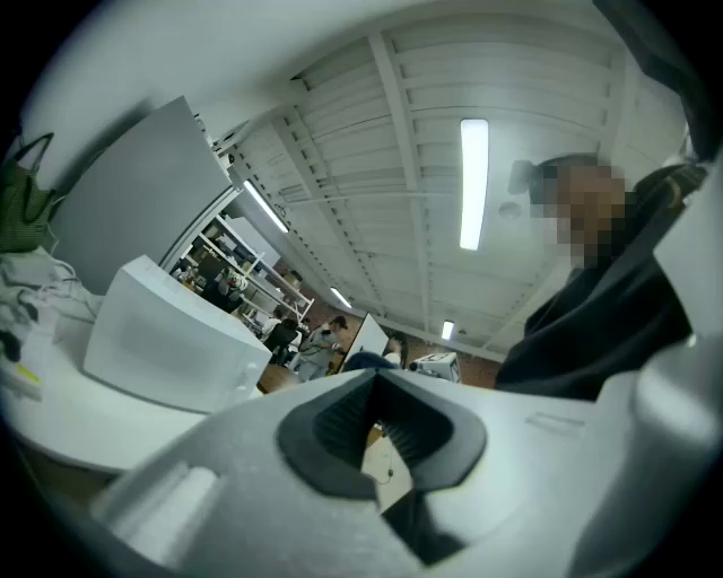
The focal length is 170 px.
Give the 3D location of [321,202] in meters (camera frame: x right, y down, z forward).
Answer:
(-0.700, -1.264, 2.362)

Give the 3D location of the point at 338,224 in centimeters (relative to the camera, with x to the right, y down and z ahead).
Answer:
(-50.3, -106.1, 276.3)

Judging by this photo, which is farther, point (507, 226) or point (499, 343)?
point (499, 343)

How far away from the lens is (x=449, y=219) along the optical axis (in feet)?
5.926

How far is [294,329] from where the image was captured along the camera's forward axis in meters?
2.762

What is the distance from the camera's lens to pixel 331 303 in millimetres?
5225

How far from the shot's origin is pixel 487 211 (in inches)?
58.25

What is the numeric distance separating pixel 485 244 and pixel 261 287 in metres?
3.970

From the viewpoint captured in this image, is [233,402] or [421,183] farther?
[421,183]

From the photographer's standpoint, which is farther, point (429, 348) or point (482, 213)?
point (429, 348)

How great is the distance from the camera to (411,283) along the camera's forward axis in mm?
3335

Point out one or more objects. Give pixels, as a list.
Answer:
- microwave [168,340]

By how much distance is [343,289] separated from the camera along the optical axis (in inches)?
190.20

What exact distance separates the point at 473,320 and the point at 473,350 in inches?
60.95

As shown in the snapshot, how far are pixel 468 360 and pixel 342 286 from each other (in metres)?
4.151

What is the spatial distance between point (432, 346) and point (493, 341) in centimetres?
165.7

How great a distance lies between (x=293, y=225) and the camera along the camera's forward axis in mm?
3436

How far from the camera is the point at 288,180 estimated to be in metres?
2.372
